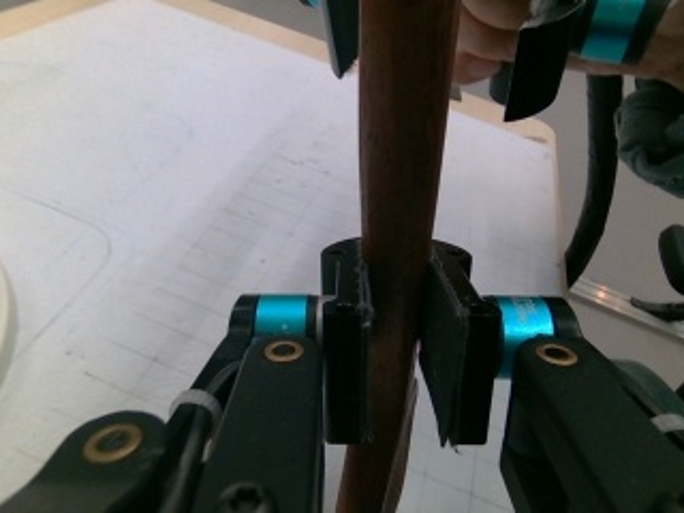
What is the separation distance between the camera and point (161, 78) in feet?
1.366

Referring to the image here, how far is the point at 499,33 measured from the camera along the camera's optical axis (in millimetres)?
185

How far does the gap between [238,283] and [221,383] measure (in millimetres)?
211

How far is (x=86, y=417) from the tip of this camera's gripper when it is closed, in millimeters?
167

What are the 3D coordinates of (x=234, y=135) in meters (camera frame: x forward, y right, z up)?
(0.379, -0.088, 0.098)

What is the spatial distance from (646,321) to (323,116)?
1.326 metres

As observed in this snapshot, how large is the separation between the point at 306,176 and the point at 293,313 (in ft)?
0.960

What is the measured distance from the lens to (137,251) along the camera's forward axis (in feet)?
0.905

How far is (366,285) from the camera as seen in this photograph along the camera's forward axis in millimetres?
84

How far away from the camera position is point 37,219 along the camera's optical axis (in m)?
0.275

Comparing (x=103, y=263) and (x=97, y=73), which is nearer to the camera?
(x=103, y=263)

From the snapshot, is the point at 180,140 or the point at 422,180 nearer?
the point at 422,180

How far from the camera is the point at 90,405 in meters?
0.209

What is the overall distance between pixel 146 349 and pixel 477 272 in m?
0.221

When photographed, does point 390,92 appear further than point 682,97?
No

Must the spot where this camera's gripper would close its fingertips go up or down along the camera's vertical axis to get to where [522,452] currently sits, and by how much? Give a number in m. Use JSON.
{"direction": "down", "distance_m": 0.024}

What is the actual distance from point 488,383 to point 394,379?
1.00 inches

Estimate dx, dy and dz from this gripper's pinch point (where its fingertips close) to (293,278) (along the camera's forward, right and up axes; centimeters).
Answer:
(17.4, -4.0, -0.6)

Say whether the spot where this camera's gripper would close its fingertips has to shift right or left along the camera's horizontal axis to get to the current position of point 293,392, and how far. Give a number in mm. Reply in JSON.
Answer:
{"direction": "left", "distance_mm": 17}

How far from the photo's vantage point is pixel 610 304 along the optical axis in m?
1.357

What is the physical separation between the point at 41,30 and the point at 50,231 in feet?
0.885

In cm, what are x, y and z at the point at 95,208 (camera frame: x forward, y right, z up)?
(29.1, -15.5, 3.0)

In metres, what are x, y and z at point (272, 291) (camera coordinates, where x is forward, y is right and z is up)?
(0.277, -0.041, -0.021)

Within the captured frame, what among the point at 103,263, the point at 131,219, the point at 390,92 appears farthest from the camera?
the point at 131,219

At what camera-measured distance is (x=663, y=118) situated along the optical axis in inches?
10.73

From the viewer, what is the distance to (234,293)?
269 millimetres

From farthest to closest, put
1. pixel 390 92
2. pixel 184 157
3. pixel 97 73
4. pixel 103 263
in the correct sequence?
pixel 97 73
pixel 184 157
pixel 103 263
pixel 390 92
